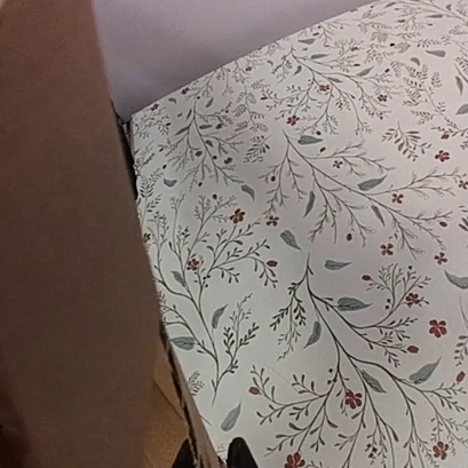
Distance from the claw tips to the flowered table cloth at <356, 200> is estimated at 358 millimeters.
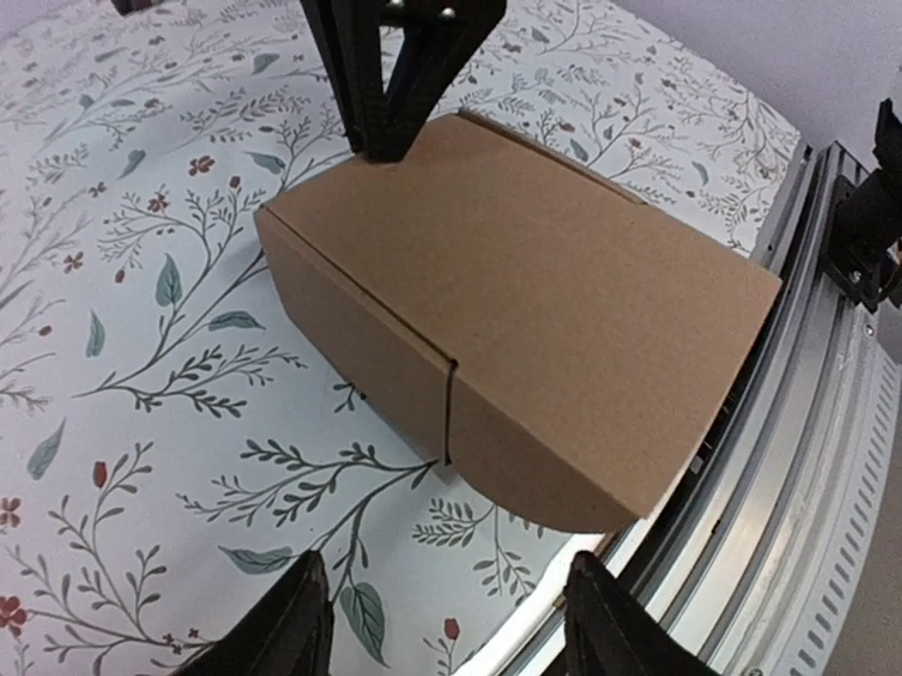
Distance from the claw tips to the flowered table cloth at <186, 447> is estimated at 134 millimeters.
